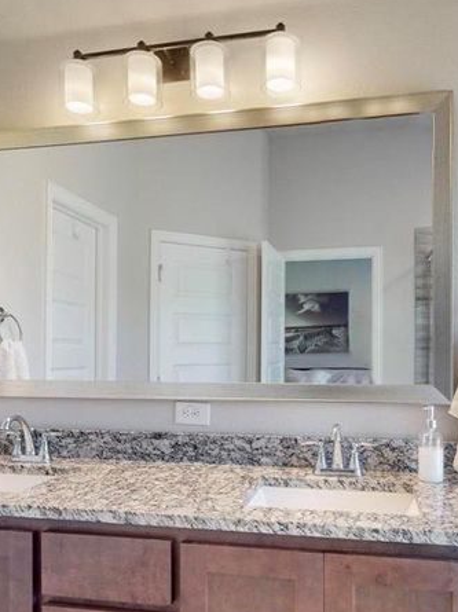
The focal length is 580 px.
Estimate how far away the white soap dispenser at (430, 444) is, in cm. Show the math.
Opposite edges: (430, 405), (430, 482)
True size ~ 22.0 cm
Size in pixels = 482 - 405 = 77 px
Distance = focal length * true size / size in pixels = 580 * 22.0 / 77 = 165.7 cm
